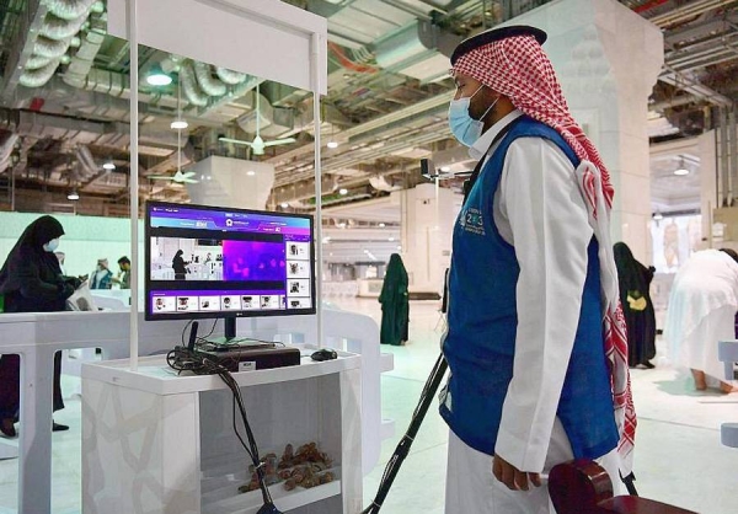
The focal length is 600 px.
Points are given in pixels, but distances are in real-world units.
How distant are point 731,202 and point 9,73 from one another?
10.7m

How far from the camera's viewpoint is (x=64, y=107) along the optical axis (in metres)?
9.34

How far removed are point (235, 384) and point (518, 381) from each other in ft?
2.27

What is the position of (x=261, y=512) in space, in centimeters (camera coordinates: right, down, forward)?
(-27, 64, 151)

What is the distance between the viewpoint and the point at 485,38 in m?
1.36

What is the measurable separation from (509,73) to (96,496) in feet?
4.94

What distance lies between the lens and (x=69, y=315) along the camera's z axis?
1.96 m

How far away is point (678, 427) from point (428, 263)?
12.9 m

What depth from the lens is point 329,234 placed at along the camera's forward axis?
88.9 ft

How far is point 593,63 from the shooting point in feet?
18.1

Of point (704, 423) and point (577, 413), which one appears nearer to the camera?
point (577, 413)

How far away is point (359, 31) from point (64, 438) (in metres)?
5.13

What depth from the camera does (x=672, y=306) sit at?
5.20m

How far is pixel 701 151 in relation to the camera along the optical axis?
34.1ft

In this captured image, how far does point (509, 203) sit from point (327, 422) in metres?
1.05

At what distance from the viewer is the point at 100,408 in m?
1.59

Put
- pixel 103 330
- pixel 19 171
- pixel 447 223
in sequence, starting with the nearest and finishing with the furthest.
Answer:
pixel 103 330, pixel 19 171, pixel 447 223

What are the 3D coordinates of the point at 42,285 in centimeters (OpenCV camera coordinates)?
(-184, 16, 337)

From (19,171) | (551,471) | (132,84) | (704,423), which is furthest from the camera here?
(19,171)

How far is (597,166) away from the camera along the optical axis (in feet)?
4.43

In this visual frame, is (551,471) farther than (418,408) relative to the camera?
No

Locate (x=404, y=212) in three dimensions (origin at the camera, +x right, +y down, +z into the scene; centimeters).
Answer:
(101, -129, 1719)

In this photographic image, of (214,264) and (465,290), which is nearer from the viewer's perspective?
(465,290)
